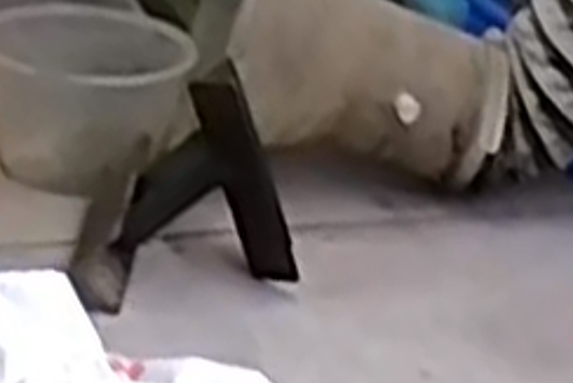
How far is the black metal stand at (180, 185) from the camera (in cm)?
91.5
